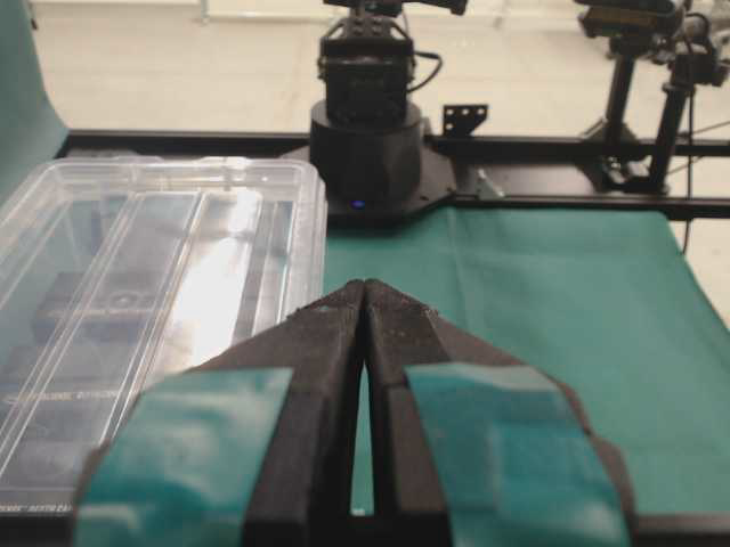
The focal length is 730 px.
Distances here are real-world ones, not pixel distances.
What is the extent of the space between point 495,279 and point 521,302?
0.04 meters

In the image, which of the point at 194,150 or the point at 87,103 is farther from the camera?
the point at 87,103

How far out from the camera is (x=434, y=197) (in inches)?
28.88

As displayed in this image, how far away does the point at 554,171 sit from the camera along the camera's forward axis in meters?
0.82

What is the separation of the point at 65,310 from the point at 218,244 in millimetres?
108

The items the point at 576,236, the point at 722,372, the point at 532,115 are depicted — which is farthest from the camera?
the point at 532,115

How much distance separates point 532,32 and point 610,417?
356.6 centimetres

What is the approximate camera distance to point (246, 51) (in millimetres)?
3504

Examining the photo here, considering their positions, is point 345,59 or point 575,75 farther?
point 575,75

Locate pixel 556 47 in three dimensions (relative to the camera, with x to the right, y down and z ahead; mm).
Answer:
(1004, -1091, 3563)

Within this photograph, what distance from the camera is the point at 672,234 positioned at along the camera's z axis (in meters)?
0.73

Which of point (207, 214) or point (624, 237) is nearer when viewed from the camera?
point (207, 214)

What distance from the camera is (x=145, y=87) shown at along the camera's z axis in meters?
3.06

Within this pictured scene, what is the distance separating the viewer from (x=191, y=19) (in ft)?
12.96

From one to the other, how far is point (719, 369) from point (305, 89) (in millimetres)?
2710

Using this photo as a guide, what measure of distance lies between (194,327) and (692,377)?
38.1cm

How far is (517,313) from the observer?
0.61 metres

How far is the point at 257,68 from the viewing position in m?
3.29

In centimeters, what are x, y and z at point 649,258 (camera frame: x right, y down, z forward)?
(28.7, -1.0, 69.7)

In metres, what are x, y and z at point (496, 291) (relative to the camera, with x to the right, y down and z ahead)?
(0.128, 0.020, 0.643)

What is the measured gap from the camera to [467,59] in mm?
3345

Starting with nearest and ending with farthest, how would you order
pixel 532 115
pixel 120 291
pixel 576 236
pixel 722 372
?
pixel 120 291, pixel 722 372, pixel 576 236, pixel 532 115

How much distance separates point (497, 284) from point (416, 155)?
0.16 meters
